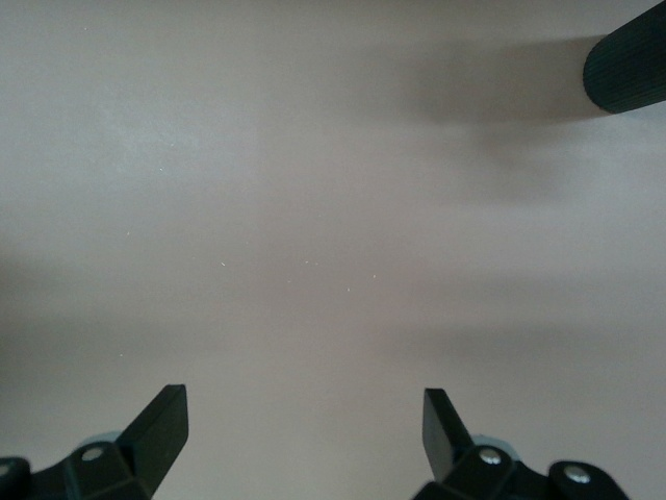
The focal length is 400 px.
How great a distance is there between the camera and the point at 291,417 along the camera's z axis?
0.565 metres

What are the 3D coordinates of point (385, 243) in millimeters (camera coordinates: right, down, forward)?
(65, -11, 527)

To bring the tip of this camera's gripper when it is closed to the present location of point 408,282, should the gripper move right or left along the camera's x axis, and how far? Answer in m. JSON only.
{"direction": "right", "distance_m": 0.107}

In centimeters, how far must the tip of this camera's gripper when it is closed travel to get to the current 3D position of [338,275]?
37.1

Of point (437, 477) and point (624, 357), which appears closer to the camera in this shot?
point (437, 477)

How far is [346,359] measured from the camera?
0.551m

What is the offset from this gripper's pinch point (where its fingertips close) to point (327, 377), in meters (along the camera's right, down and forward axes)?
(-0.001, 0.114, 0.392)

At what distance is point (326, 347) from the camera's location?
549 millimetres

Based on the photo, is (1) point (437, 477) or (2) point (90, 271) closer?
(1) point (437, 477)

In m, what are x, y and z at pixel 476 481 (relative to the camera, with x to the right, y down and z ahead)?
(0.034, 0.055, 0.095)

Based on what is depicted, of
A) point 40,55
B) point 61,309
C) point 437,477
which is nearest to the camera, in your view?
point 437,477

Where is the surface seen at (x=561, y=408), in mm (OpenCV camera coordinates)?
(316, 220, 558)

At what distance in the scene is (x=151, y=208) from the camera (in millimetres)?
524

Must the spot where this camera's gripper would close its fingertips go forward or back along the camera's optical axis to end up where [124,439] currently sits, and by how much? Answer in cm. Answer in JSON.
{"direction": "back", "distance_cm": 4.9}

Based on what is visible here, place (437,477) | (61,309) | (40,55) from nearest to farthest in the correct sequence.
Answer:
(437,477), (40,55), (61,309)

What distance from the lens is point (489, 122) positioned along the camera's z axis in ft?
1.650

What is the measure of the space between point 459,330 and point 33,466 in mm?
641

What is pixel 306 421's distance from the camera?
56.6 centimetres

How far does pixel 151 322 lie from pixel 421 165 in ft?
1.370

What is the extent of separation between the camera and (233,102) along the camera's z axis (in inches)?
19.81

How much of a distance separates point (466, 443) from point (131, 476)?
0.303ft

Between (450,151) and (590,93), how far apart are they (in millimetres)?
182

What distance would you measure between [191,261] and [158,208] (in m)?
0.081

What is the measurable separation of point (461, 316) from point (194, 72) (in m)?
0.466

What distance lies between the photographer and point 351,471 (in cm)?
57.7

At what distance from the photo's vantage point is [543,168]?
1.675 feet
